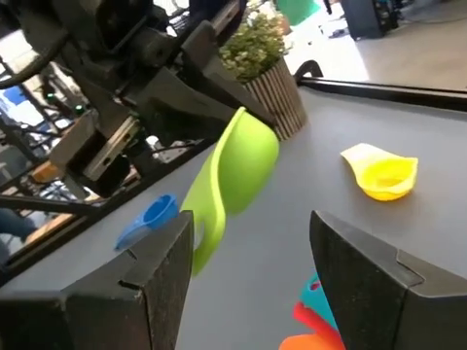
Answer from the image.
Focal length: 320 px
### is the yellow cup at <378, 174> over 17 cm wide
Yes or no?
No

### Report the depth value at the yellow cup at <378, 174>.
33.3 cm

